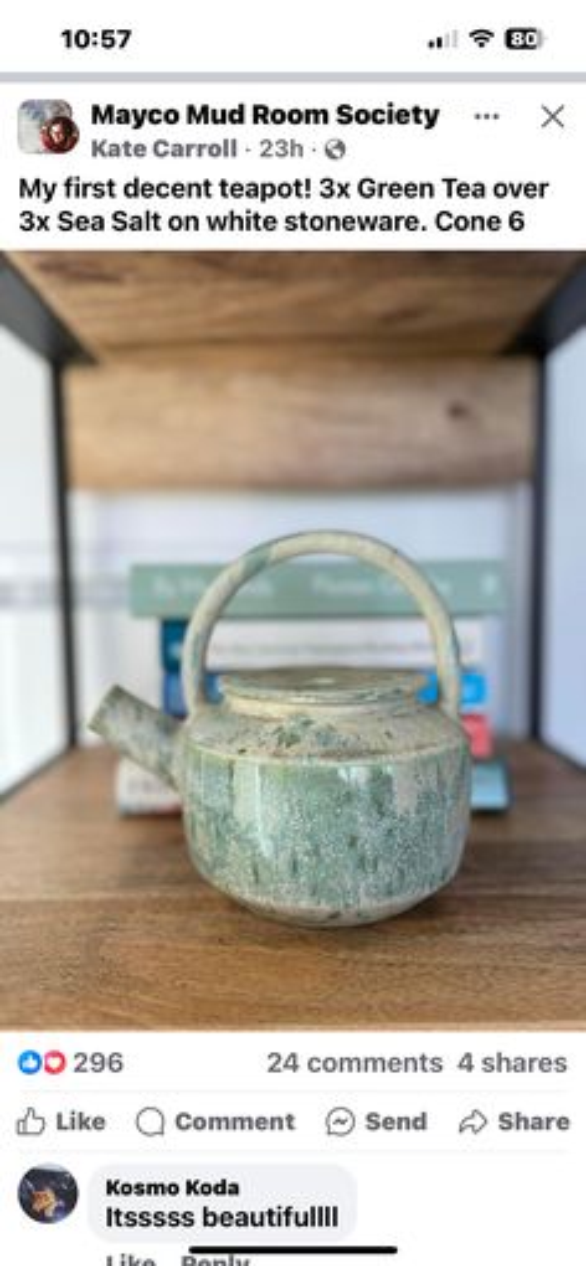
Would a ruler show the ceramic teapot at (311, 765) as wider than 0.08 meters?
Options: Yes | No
Yes
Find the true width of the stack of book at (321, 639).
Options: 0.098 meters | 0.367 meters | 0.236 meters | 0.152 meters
0.236 meters
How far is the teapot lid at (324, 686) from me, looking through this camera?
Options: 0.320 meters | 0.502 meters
0.502 meters
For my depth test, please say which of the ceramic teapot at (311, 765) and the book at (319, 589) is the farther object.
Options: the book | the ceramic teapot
the book
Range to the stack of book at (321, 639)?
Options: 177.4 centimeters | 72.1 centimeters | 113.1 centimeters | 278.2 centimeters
72.1 centimeters
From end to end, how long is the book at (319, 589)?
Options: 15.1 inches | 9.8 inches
9.8 inches
